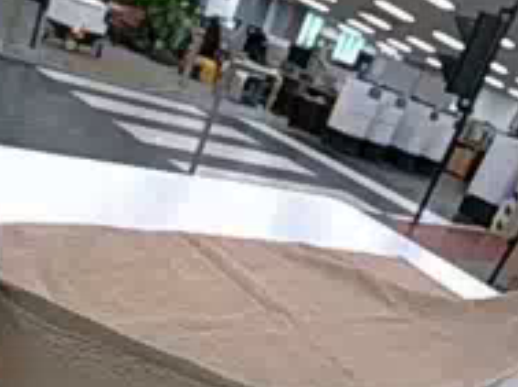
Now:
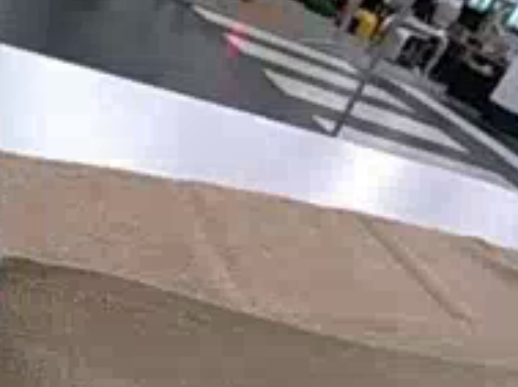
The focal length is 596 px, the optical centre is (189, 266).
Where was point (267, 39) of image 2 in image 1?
[114, 93]
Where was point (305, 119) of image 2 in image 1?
[161, 162]
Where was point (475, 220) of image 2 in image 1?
[302, 228]
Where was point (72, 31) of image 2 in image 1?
out of view
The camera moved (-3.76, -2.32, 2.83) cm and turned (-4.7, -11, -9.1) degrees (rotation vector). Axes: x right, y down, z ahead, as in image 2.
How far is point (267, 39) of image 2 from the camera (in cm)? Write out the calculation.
Match in image 1: (114, 93)
Lens distortion: small
Corrected for the turn = (114, 93) rotated by (4.7, 11, 9.1) degrees = (261, 38)
Parallax in x = 261 − 267 = -6 px, too small to triangulate
Depth ≈ 632.7 cm
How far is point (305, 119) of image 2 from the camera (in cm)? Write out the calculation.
Match in image 1: (161, 162)
Lens distortion: small
Corrected for the turn = (161, 162) rotated by (4.7, 11, 9.1) degrees = (298, 115)
Parallax in x = 298 − 305 = -7 px, too small to triangulate
Depth ≈ 433.1 cm
